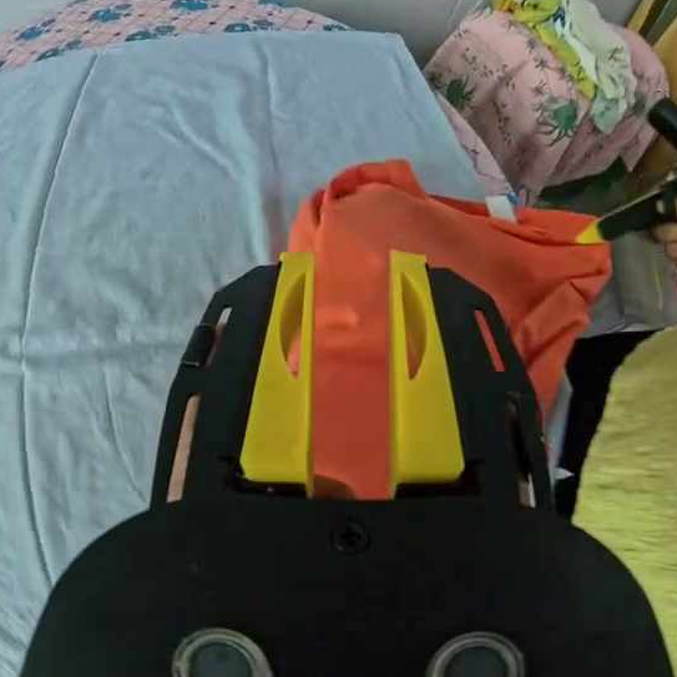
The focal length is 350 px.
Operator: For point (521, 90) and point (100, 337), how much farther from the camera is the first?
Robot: 591 millimeters
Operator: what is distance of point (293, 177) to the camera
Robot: 456 millimeters
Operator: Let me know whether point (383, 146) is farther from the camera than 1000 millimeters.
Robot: no
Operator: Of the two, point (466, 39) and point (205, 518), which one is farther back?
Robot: point (466, 39)
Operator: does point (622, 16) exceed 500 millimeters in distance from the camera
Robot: yes
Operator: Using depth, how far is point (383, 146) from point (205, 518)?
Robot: 566 millimeters
